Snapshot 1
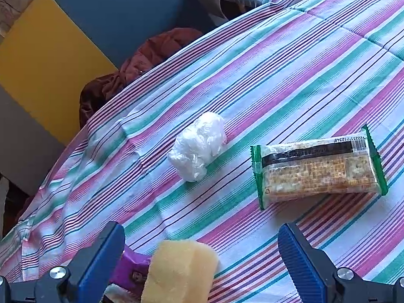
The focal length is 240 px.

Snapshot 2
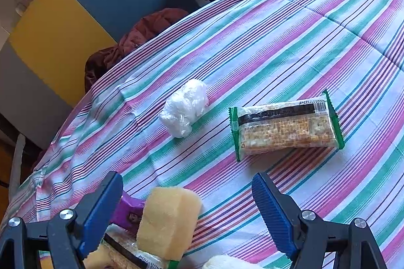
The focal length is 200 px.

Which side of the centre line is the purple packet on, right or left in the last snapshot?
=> left
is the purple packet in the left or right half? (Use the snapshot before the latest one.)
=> left
